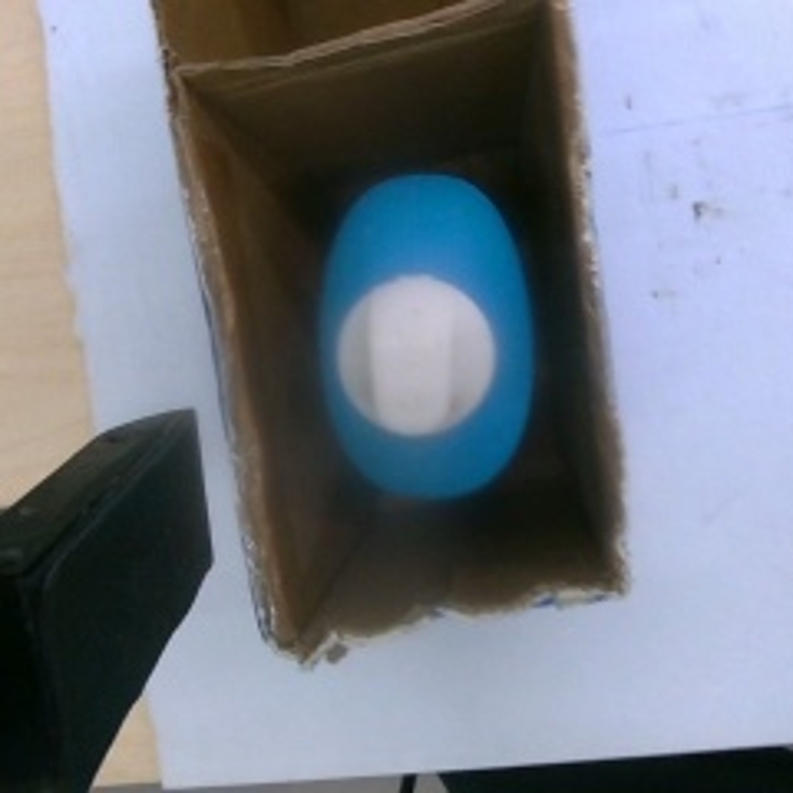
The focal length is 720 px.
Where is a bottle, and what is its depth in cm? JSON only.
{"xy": [427, 338], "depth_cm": 14.1}
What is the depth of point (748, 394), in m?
0.332
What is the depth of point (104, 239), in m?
0.356
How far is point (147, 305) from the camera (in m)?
0.356
